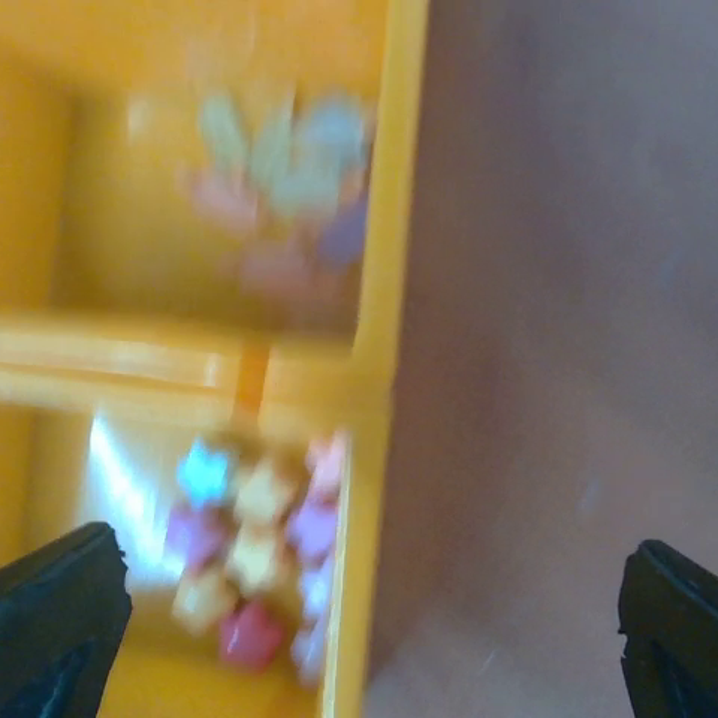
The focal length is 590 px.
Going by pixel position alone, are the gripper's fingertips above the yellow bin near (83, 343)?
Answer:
no
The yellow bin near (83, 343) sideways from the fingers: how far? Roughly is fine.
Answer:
left by 80 mm
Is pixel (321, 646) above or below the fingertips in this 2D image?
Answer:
below
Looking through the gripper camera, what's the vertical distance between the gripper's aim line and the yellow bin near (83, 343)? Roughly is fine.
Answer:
up by 7 mm
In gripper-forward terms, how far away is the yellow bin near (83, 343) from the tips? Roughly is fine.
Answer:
70 mm
